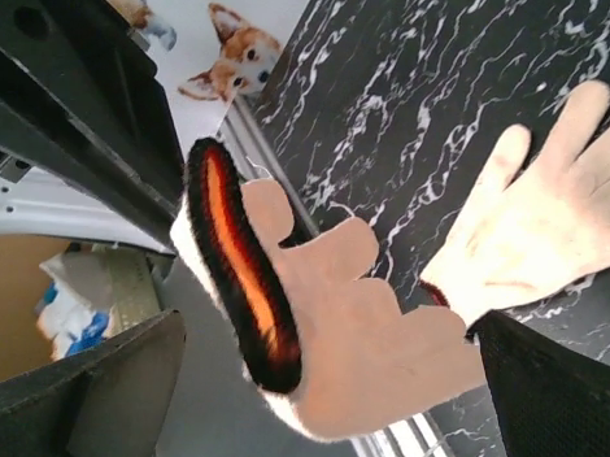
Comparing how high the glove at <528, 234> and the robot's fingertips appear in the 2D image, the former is higher.
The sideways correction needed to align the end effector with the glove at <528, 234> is 14.5 cm to the right.
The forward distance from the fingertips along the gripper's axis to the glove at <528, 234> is 17.9 cm.
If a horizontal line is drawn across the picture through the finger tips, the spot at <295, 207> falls above it.
